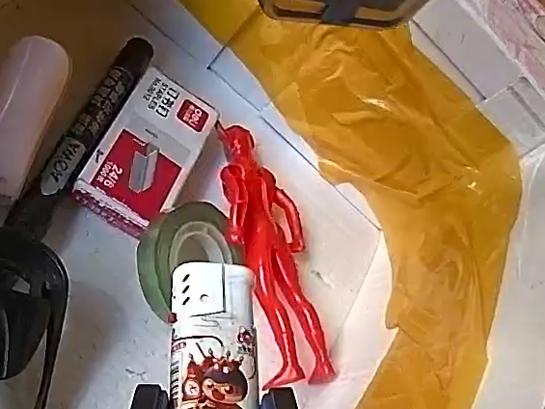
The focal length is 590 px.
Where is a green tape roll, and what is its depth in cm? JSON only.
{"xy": [194, 233], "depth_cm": 22.8}
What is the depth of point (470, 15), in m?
0.202
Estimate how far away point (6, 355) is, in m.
0.168
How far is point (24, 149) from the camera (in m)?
0.196
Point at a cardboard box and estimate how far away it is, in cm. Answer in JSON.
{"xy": [146, 155], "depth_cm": 23.4}
